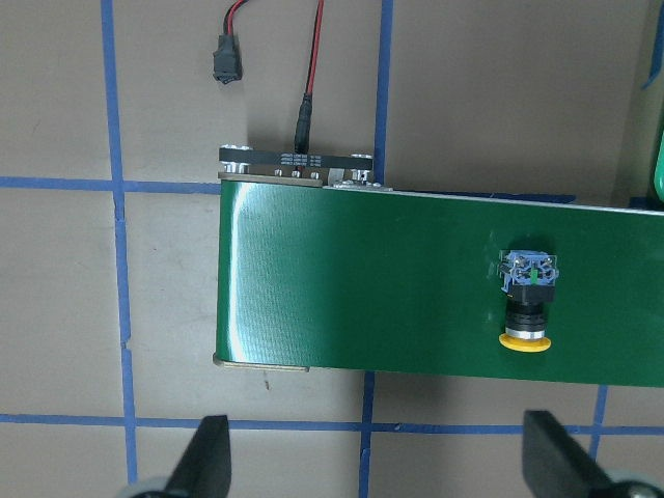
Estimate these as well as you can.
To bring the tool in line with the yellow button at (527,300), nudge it right.
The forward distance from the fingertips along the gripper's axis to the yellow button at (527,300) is 21.9 centimetres.
